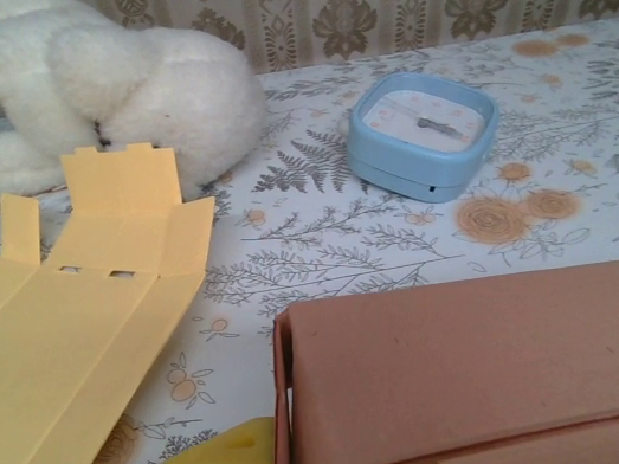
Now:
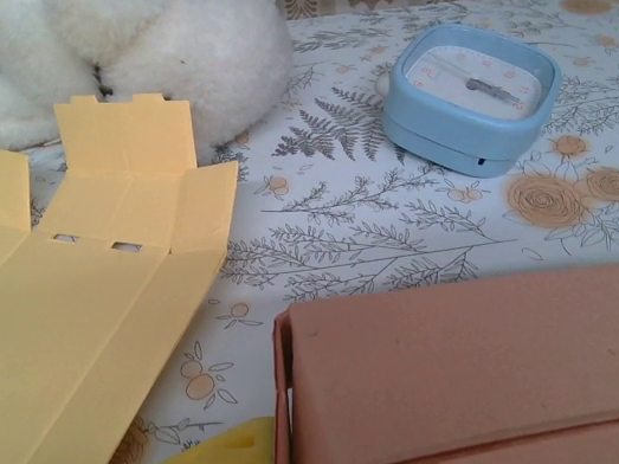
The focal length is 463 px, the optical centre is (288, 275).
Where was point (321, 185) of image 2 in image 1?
[293, 215]
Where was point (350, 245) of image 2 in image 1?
[318, 266]
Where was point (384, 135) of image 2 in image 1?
[350, 170]
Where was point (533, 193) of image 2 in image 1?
[480, 214]
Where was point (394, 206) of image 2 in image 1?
[357, 231]
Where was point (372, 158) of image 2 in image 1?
[339, 190]
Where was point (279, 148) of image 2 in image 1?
[258, 185]
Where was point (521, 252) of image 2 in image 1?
[467, 266]
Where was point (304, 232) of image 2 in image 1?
[278, 256]
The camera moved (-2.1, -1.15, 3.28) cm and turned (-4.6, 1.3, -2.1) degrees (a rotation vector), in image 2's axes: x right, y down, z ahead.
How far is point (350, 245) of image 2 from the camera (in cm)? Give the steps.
Same point in image 1: (318, 266)
Lens distortion: small
With the camera's turn undone = (318, 266) rotated by (4.6, -1.3, 2.1) degrees = (309, 230)
Shift in x = 309 - 350 = -41 px
Pixels from centre = 309 - 288 = 21 px
Depth = (focal length * move right - pixels from centre * move ahead) / shift = (463 * (-2.1) - 21 * 3.28) / (-41) = (-972.3 - 68.88) / (-41) = -1041.18 / (-41) = 25.4 cm
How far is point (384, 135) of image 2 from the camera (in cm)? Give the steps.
Same point in image 1: (350, 170)
Lens distortion: small
With the camera's turn undone = (350, 170) rotated by (4.6, -1.3, 2.1) degrees = (345, 133)
Shift in x = 345 - 384 = -39 px
Pixels from centre = 345 - 288 = 57 px
Depth = (focal length * move right - pixels from centre * move ahead) / shift = (463 * (-2.1) - 57 * 3.28) / (-39) = (-972.3 - 186.96) / (-39) = -1159.26 / (-39) = 29.7 cm
